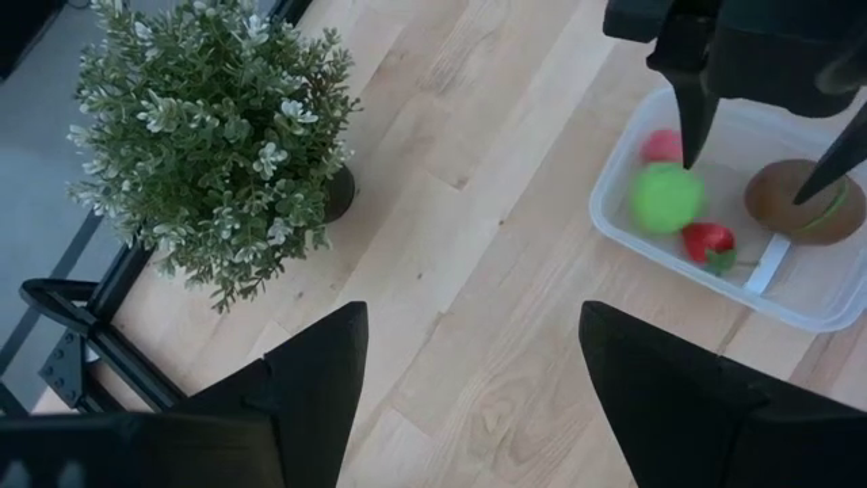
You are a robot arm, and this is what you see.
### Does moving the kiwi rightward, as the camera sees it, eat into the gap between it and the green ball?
no

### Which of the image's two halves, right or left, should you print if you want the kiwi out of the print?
left

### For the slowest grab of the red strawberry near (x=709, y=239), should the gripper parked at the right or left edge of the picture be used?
left

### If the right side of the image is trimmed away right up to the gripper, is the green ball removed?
yes

